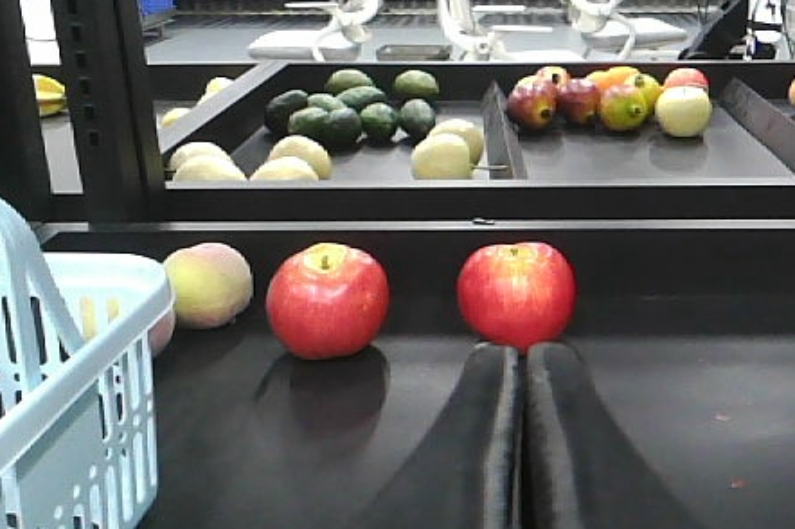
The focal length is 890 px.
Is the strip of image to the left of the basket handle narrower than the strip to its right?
yes
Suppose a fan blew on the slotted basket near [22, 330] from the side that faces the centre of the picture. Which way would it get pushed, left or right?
left
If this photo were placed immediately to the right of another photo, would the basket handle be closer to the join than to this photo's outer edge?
yes
